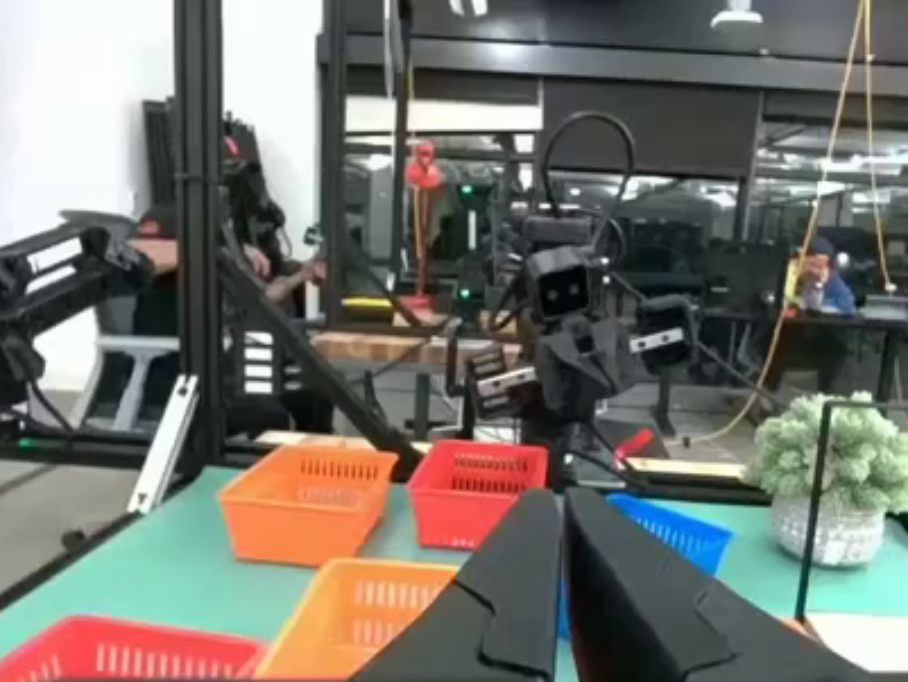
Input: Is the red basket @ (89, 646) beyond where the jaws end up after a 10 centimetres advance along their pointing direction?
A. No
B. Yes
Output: B.
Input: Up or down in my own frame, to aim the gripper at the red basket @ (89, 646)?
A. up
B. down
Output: B.
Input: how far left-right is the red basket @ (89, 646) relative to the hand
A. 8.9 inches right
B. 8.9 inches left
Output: B.
